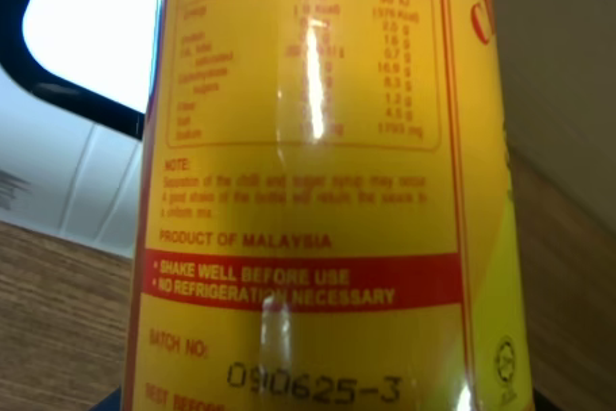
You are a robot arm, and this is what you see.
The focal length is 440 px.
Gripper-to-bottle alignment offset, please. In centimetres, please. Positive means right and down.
[0.0, -3.5]

